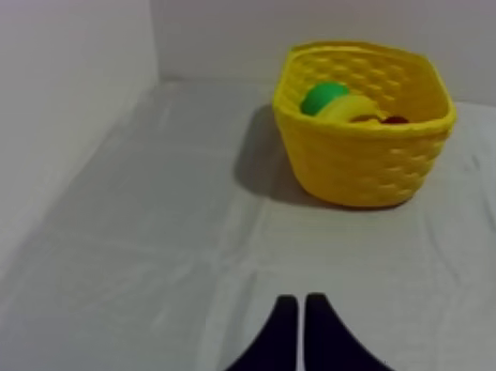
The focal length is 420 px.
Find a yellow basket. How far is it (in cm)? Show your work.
Pixel: (362, 164)
Edges: (273, 107), (443, 142)
Span in pixels = sqrt((443 - 273)^2 + (142 - 107)^2) = 174 px
True span ≈ 17.3 cm
Distance = focal length * true span / span in pixels = 420 * 17.3 / 174 = 41.8 cm
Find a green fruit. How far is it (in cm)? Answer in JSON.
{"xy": [327, 91], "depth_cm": 52.4}
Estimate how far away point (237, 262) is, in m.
0.39
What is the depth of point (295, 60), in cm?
52.8
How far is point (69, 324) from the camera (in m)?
0.33
